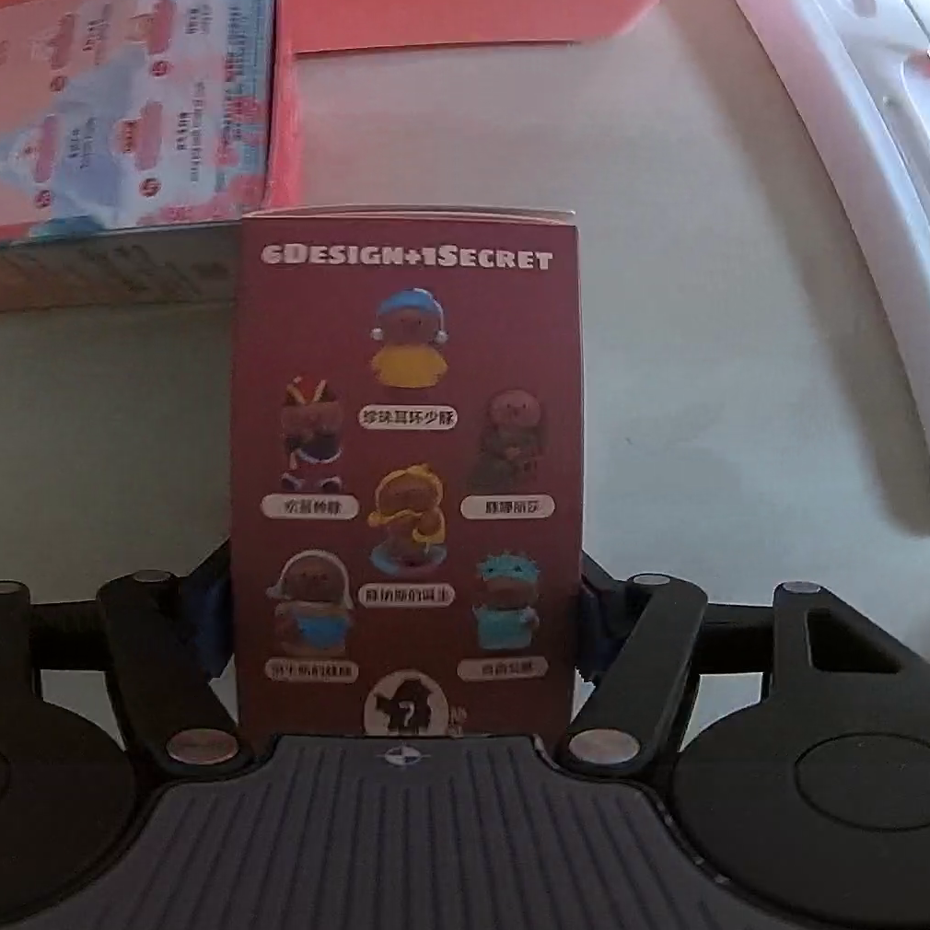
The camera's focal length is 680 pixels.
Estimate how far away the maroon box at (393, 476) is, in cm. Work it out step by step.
Actual size ≈ 6.0 cm
Opposite edges: (231, 476), (582, 476)
Size in the image = 582 - 231 = 351 px
Depth = focal length * actual size / size in the image = 680 * 6.0 / 351 = 11.6 cm
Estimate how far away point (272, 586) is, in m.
0.111
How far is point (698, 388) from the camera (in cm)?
19.7
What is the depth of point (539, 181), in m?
0.199
